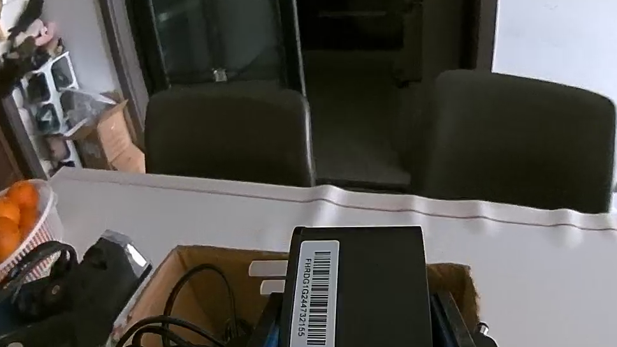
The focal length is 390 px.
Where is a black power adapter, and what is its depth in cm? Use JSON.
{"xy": [355, 325], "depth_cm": 10.1}
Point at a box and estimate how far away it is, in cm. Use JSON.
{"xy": [203, 302], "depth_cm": 32.7}
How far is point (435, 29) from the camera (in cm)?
139.1
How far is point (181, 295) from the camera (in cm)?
30.1
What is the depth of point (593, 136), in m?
0.619
